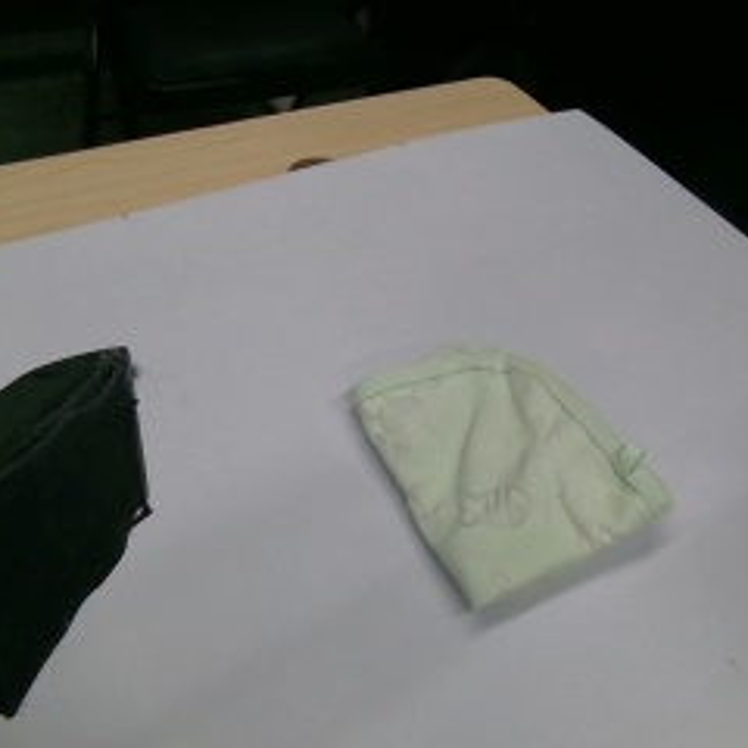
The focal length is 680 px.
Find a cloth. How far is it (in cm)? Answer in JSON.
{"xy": [528, 487], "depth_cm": 30.6}
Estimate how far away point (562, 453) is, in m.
0.32
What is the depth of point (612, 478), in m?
0.31
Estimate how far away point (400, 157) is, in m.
0.48
